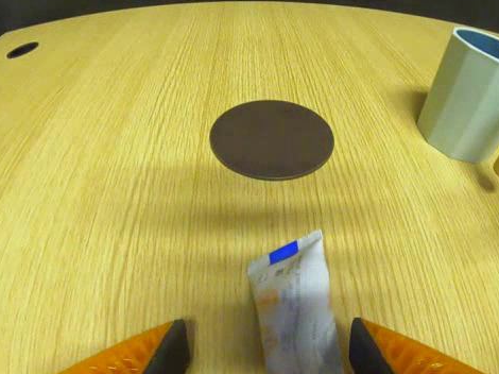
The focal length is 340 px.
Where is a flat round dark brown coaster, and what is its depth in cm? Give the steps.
Position in the image: (272, 139)
Edge pixels: (209, 140), (334, 140)
Size in pixels = 334 − 209 = 125 px
Actual size ≈ 9.6 cm
Depth = focal length × actual size ÷ size in pixels = 340 × 9.6 ÷ 125 = 26.1 cm
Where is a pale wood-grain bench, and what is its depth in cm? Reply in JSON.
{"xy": [34, 200], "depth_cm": 20.4}
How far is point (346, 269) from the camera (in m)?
0.18
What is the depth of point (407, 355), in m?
0.11
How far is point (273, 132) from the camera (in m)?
0.26
